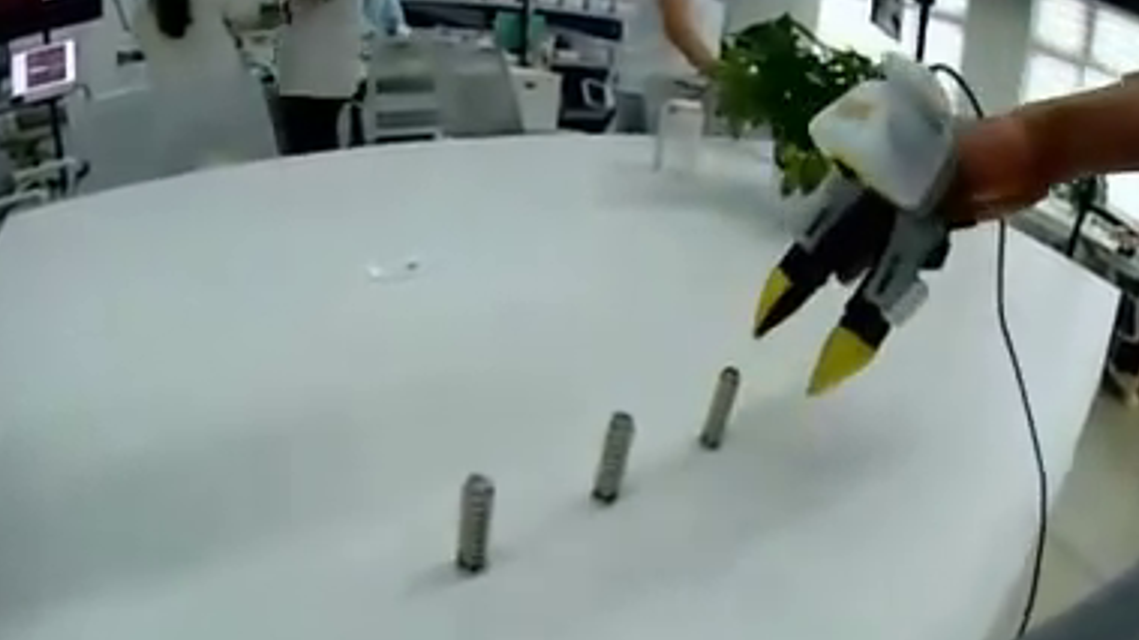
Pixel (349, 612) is 0 millimeters above the table.
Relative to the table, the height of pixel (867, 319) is 122 millimeters.
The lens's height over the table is 250 millimeters.
